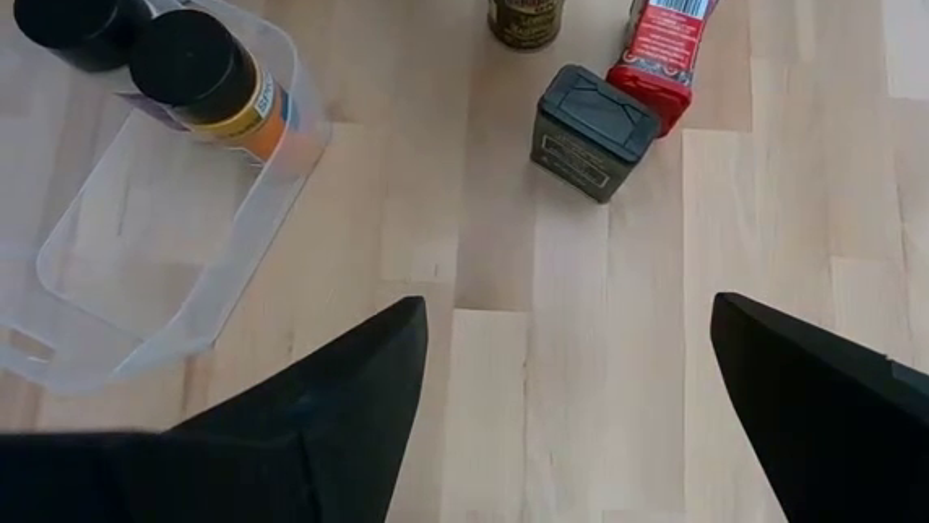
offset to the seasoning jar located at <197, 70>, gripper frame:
left by 5.8 inches, then up by 1.6 inches, then forward by 5.4 inches
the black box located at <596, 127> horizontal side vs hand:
right
